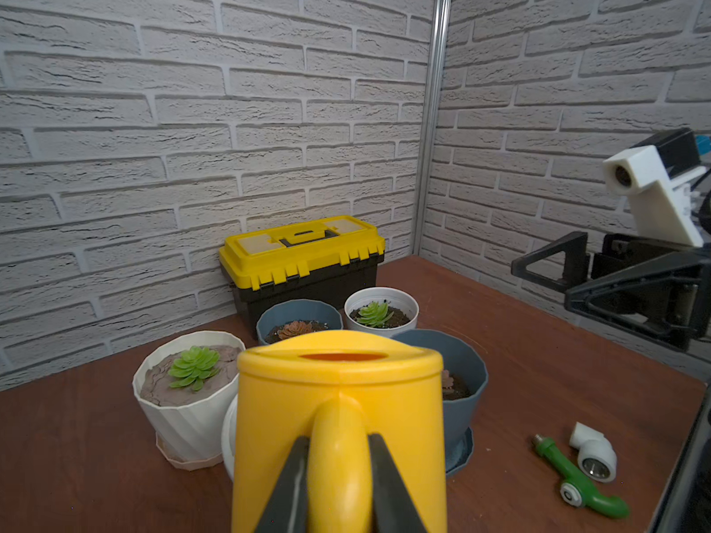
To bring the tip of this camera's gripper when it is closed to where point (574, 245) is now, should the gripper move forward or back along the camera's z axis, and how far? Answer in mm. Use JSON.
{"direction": "forward", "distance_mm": 246}

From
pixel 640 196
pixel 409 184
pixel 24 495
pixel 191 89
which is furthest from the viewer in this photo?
pixel 409 184

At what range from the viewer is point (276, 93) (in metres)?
0.654

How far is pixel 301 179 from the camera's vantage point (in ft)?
2.495

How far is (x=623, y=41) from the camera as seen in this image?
0.622 m

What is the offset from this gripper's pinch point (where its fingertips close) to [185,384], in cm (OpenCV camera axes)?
(-21.3, 8.8, 27.5)

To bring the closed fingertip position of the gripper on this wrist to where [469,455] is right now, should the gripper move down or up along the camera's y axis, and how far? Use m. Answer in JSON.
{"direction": "down", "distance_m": 0.185}

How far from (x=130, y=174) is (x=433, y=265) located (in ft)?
2.604

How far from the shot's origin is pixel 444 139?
94.9 centimetres

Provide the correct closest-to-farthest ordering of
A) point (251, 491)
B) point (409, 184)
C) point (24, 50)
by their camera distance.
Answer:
point (251, 491)
point (24, 50)
point (409, 184)

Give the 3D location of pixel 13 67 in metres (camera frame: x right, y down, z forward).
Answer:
(-0.499, -0.274, 0.418)

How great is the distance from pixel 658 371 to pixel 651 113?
0.458m

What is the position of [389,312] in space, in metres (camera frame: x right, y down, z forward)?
(0.062, 0.082, 0.558)

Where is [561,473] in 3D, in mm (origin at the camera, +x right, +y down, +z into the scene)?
(265, 251, 395)

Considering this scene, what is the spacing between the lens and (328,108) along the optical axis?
2.448 feet

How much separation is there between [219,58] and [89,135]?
0.866ft

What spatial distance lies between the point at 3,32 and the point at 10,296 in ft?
1.233

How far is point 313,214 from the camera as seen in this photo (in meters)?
0.811

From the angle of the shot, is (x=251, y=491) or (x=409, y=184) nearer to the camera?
(x=251, y=491)

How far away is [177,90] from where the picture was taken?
55.2 cm

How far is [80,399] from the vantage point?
0.474 meters

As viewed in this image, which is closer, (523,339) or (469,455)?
(469,455)

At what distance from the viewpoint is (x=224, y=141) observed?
24.71 inches

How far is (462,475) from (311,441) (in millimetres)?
424

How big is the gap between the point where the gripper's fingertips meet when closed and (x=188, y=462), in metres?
0.399

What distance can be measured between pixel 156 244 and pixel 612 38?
99.6cm
